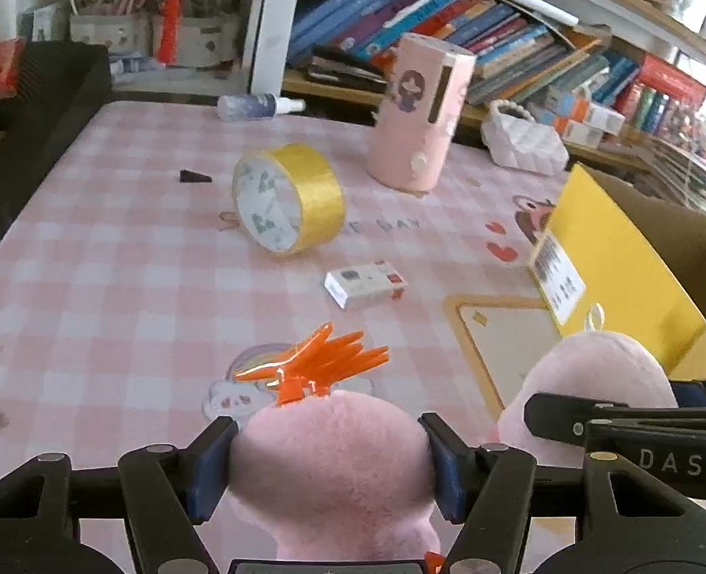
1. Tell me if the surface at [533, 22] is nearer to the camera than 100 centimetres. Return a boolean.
True
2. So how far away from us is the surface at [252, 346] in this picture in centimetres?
Looks like 31.0 centimetres.
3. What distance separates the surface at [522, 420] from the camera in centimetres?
Maybe 19.6 centimetres.
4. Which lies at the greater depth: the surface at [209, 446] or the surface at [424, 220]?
Probably the surface at [424, 220].
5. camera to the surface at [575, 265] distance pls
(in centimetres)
About 39.2 centimetres from the camera.
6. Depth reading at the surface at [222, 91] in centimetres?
67.9 centimetres or so.
